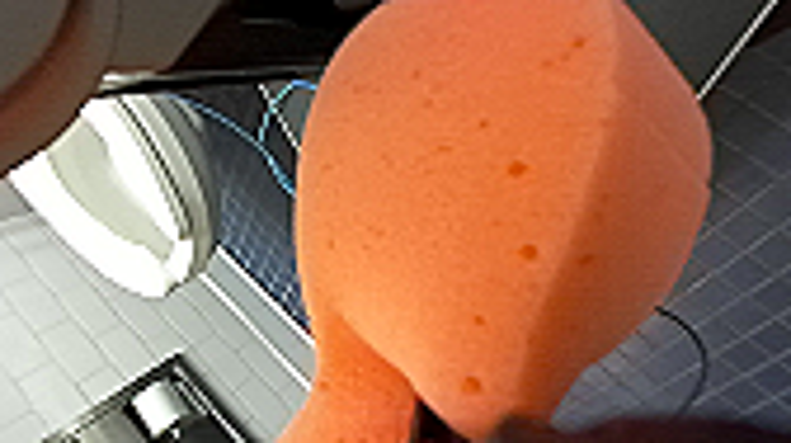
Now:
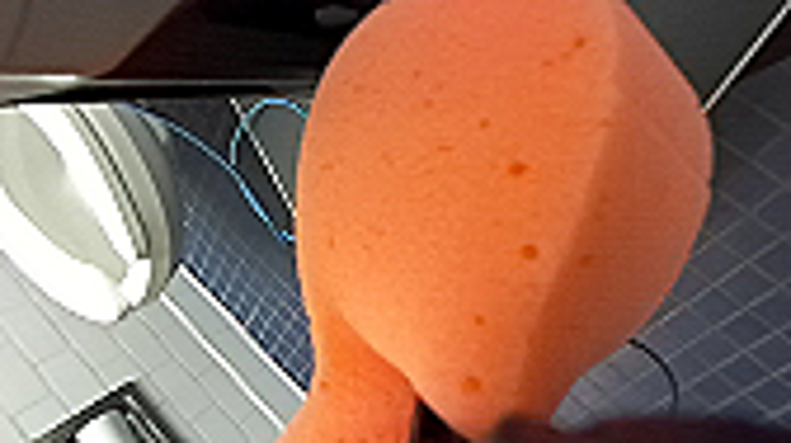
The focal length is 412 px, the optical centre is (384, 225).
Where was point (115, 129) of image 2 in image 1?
[154, 117]
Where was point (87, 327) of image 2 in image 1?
[136, 304]
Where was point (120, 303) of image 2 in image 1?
[167, 280]
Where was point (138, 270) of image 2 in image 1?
[181, 251]
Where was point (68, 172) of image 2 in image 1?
[113, 159]
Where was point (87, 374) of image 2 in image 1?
[139, 346]
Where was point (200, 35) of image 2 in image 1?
[234, 26]
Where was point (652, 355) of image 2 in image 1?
[680, 323]
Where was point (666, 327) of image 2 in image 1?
[693, 295]
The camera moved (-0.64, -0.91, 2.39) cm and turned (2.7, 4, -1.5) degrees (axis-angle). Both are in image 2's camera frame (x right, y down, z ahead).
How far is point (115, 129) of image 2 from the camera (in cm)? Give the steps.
Match in image 1: (154, 117)
Lens distortion: small
With the camera's turn undone = (154, 117) rotated by (-2.7, -4, 1.5) degrees = (121, 127)
Parallax in x = 121 − 115 = 6 px, too small to triangulate
Depth by eye ≈ 56.5 cm
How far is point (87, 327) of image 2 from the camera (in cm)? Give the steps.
Match in image 1: (136, 304)
Lens distortion: small
With the camera's turn undone = (136, 304) rotated by (-2.7, -4, 1.5) degrees = (90, 321)
Parallax in y = 321 − 327 = -6 px, too small to triangulate
Depth by eye ≈ 109.4 cm
